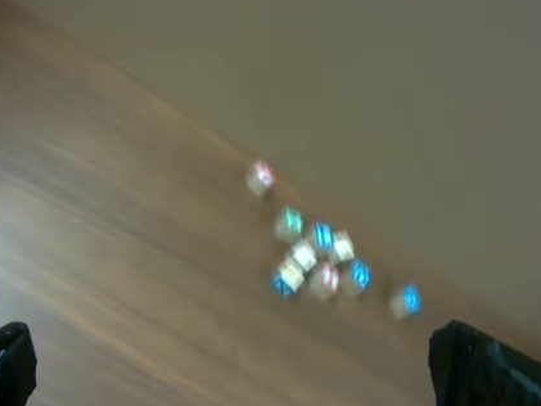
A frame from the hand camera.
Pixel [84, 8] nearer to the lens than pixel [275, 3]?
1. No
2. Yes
1

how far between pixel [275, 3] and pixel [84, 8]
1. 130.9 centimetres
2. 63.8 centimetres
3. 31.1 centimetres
3

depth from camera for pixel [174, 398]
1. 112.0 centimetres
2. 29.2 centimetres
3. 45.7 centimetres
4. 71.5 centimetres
3

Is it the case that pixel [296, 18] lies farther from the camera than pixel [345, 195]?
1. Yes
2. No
2

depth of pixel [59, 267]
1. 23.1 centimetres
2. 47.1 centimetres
2

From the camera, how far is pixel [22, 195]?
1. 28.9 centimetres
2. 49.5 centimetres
2

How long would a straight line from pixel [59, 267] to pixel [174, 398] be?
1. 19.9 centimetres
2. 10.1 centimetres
1

